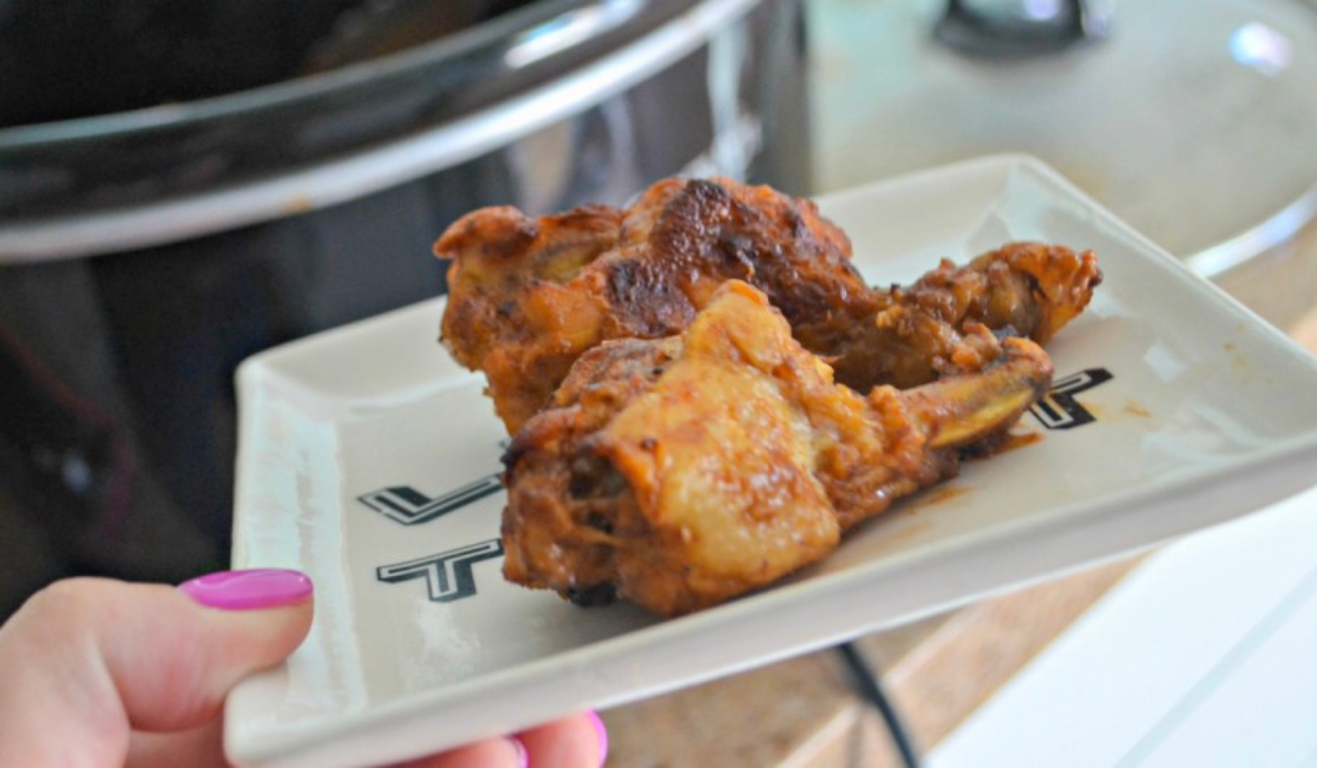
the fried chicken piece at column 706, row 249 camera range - 0.27 meters
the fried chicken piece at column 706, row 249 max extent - 0.09 meters
